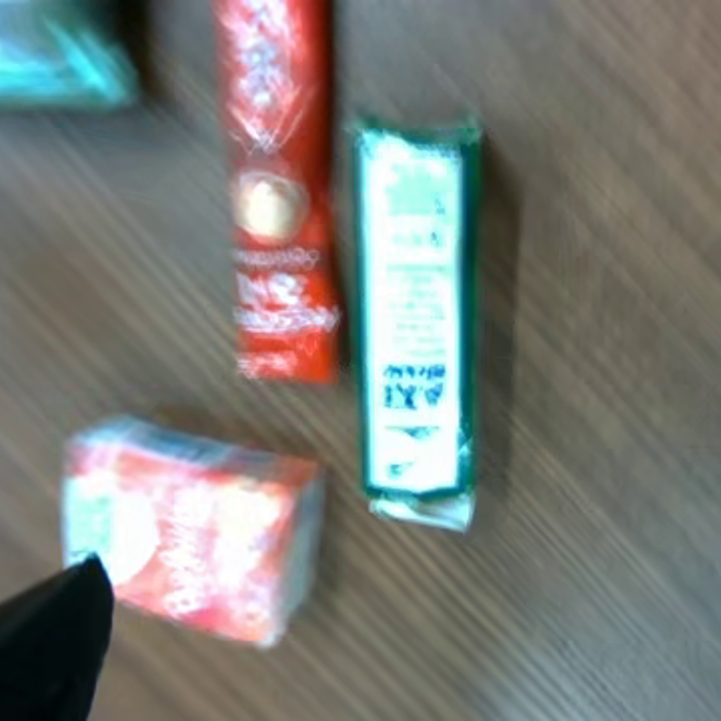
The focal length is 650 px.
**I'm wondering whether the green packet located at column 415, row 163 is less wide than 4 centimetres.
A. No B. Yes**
B.

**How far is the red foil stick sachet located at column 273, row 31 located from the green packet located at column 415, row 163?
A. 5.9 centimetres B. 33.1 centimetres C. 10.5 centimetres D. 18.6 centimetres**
A.

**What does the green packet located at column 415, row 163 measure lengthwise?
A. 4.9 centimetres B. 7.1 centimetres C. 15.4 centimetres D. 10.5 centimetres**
D.

